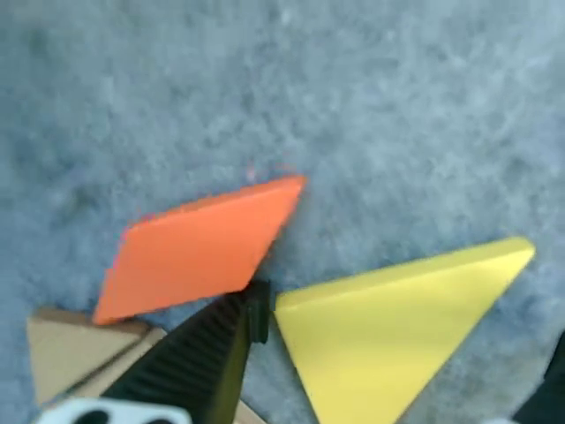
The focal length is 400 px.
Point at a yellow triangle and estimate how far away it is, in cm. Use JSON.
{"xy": [397, 309], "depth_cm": 10.7}
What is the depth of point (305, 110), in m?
0.096
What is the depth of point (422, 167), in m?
0.099
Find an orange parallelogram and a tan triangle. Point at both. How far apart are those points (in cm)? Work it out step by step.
Orange parallelogram: at (199, 248), depth: about 10.3 cm
Tan triangle: at (66, 349), depth: about 11.8 cm
Difference across the image: about 5.3 cm
Depth difference = 11.8 - 10.3 = 1.5 cm
Distance = sqrt(difference across the image^2 + depth difference^2) = sqrt(5.3^2 + 1.5^2) = 5.5 cm
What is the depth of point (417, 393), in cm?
12.0
